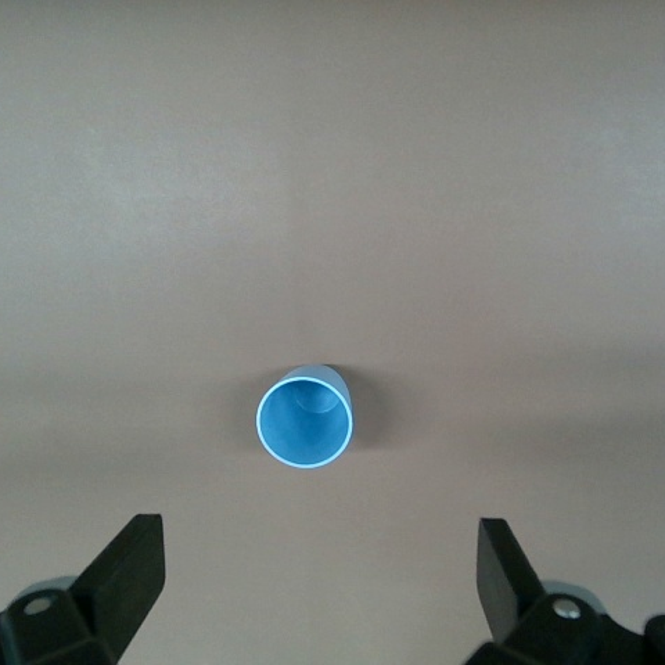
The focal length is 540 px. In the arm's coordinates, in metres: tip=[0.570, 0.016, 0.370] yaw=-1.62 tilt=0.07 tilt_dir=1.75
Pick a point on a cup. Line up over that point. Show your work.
Cup: pixel (308, 420)
Where the gripper would land: (372, 345)
Offset right in the image ≈ -0.064 m
Offset up in the image ≈ -0.072 m
Image right, in the arm's axes = (cos(yaw), sin(yaw)) = (cos(-1.62), sin(-1.62)) = (-0.049, -0.999)
Image up, in the arm's axes = (-sin(yaw), cos(yaw)) = (0.999, -0.049)
Move = offset right × image right + offset up × image up = -0.064 × (-0.049, -0.999) + (-0.072) × (0.999, -0.049) = (-0.069, 0.067) m
New position = tip + move = (0.570, 0.016) + (-0.069, 0.067) = (0.501, 0.083) m
Distance to move = √((-0.069)² + 0.067²) = 0.096 m
Already lined up (within 0.02 m)? 0.096 ≥ 0.02, so no
